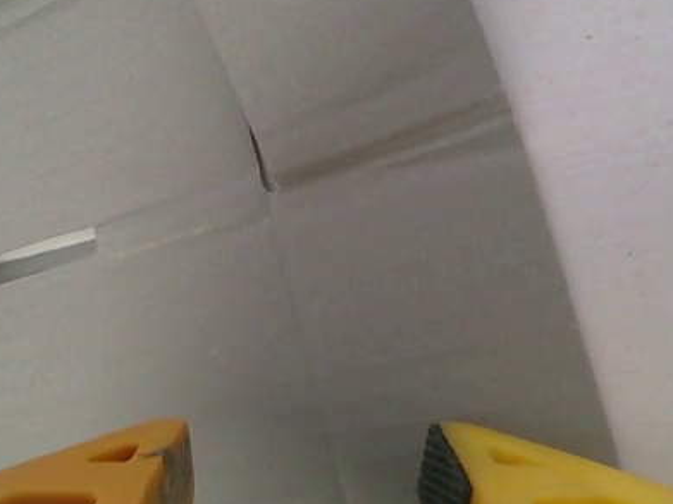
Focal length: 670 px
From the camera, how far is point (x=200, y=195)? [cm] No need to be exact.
about 11 centimetres

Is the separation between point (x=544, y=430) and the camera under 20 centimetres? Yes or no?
yes

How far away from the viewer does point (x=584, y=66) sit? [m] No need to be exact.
about 0.09 metres

